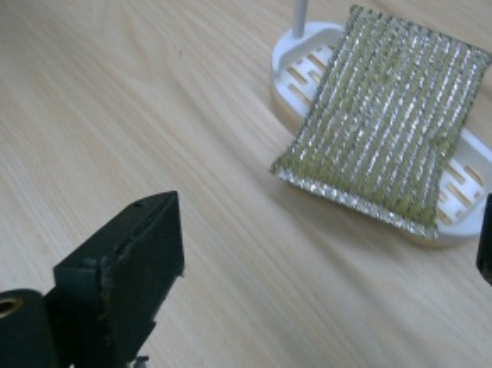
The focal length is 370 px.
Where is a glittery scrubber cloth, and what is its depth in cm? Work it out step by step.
Pixel: (367, 154)
Edges: (318, 89), (456, 145)
Apparent span = √((456 − 318)² + (145 − 89)²) = 149 px
Actual span ≈ 8.2 cm
Distance from the camera = focal length × actual span ÷ apparent span = 370 × 8.2 ÷ 149 = 20.4 cm
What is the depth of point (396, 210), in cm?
18.7
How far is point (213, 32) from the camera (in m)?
0.265
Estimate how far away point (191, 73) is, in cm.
25.0
